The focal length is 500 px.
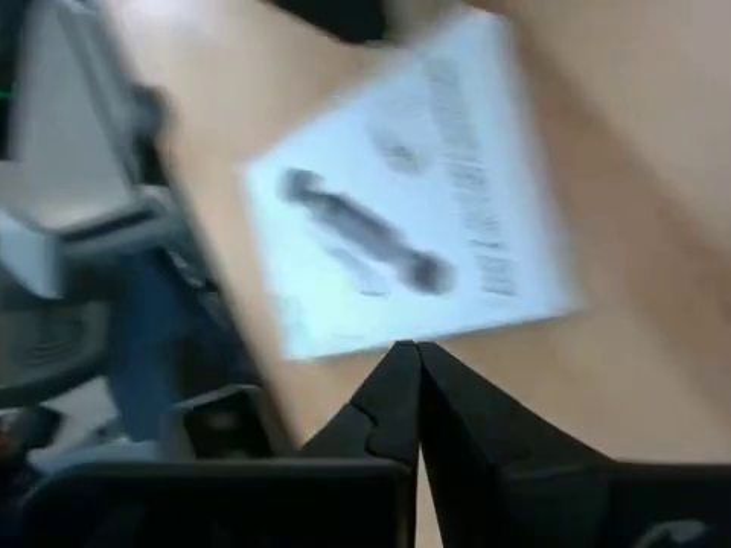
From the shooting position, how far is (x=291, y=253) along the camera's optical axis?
0.705 feet

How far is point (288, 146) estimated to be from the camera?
0.685 feet

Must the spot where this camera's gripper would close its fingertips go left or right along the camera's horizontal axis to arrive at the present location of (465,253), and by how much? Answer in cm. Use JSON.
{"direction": "right", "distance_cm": 2.0}

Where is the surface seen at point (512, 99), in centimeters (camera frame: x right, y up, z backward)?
(4.1, 4.9, -13.9)

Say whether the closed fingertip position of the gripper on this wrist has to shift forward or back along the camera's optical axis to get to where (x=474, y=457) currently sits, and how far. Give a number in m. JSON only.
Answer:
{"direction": "back", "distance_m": 0.046}

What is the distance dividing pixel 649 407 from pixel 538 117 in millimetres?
81

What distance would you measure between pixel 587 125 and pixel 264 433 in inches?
7.00

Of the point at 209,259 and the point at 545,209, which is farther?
the point at 209,259

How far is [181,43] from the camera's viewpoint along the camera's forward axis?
259mm

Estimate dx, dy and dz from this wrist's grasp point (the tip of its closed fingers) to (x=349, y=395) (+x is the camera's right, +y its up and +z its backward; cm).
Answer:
(-1.7, -3.0, -9.4)

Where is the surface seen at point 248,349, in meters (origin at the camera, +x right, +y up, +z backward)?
(-0.059, -0.038, -0.249)

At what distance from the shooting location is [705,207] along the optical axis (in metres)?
0.111

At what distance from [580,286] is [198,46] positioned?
0.217 m

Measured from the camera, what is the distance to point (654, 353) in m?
0.122

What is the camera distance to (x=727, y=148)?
107mm

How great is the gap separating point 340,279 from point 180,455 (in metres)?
0.101

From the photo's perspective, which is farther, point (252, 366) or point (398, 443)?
point (252, 366)

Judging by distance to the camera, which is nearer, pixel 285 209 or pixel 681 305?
pixel 681 305

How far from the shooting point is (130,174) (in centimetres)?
32.0

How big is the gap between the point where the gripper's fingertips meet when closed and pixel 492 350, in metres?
0.053

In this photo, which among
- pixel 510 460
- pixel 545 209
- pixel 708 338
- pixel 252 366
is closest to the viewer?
pixel 510 460

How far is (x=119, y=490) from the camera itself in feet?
0.112

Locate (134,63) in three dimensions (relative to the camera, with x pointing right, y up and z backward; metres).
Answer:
(-0.140, 0.128, -0.300)

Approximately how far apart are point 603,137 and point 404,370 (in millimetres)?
82

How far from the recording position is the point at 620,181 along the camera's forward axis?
0.123 meters

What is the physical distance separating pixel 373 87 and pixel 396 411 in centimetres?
13.2

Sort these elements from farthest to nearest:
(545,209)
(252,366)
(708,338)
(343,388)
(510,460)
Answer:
(252,366)
(343,388)
(545,209)
(708,338)
(510,460)
